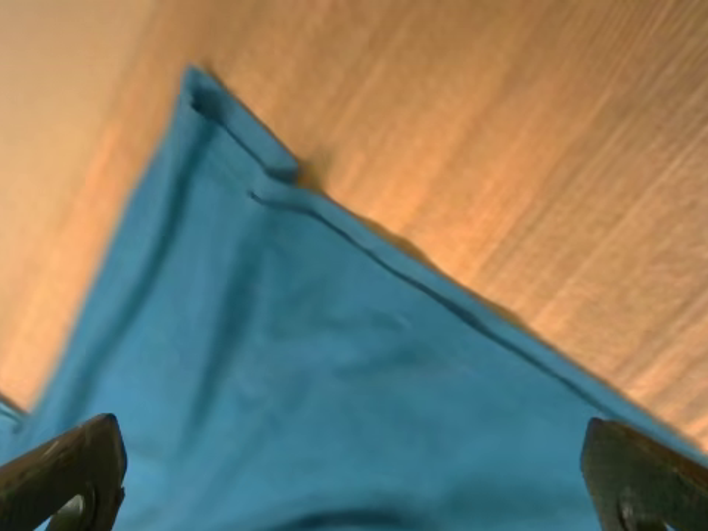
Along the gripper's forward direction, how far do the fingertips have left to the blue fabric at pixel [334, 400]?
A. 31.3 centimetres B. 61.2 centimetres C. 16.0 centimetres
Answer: C
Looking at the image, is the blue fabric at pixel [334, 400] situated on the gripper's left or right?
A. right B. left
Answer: B
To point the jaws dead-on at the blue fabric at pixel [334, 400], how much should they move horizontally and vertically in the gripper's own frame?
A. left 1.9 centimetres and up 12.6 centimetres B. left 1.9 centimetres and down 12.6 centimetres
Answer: B
